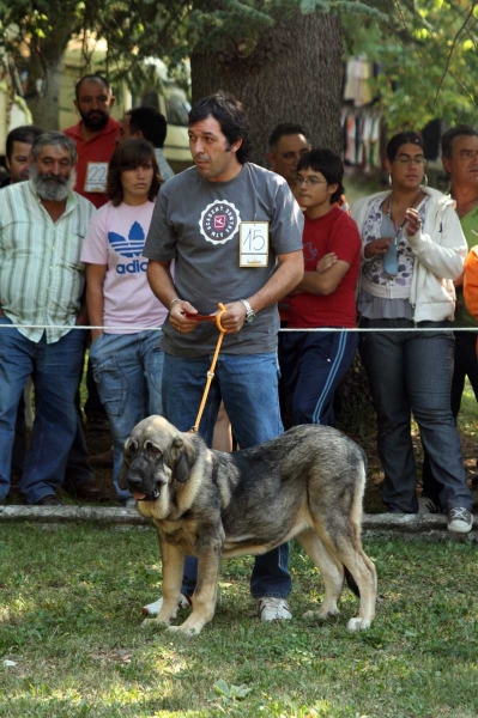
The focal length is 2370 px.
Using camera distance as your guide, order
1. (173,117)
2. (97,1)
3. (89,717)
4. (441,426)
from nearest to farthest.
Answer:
1. (89,717)
2. (441,426)
3. (97,1)
4. (173,117)

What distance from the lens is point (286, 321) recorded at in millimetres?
16175

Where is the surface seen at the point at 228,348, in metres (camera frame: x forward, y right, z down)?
(11.64, -0.05, -0.05)

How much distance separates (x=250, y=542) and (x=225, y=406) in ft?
2.43

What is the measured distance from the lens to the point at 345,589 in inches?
514

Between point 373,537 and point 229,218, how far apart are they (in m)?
4.29

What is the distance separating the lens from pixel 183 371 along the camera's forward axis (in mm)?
11957

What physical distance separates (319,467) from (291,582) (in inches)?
39.6

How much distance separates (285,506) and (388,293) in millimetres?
4176

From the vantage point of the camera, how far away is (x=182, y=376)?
1197 cm

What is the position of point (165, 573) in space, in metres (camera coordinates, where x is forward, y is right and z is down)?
(11.42, -0.35, 1.04)

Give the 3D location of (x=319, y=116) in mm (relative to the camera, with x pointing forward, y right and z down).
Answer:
(18776, 635, -1921)

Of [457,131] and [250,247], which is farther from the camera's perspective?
[457,131]

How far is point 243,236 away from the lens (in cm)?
1142

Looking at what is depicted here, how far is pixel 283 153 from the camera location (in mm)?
17197

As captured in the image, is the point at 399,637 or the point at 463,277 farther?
the point at 463,277

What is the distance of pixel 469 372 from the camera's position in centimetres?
1645

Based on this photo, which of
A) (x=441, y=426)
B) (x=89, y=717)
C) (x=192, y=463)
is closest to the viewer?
(x=89, y=717)

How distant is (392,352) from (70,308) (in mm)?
2267

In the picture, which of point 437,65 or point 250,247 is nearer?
point 250,247

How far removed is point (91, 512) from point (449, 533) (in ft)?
7.68

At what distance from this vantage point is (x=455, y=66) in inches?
904

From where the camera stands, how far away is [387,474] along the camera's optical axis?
1594 cm
